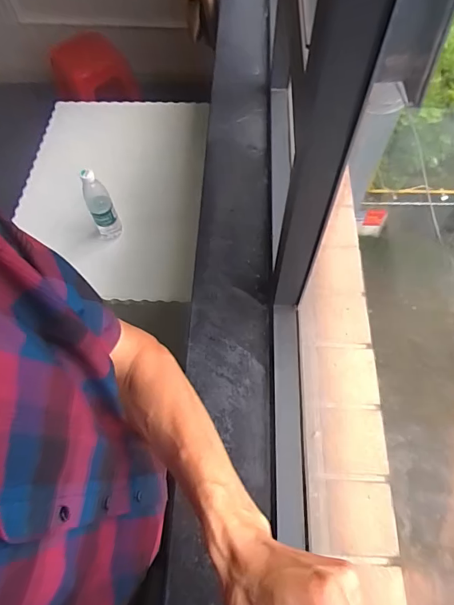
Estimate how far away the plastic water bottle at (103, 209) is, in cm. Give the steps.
Opposite edges: (84, 169), (114, 239)
Physical size ≈ 20.5 cm
Apparent size = √((114 − 84)² + (239 − 169)²) = 76 px
Focal length ≈ 410 px
Depth = focal length × physical size ÷ apparent size = 410 × 20.5 ÷ 76 = 110.6 cm
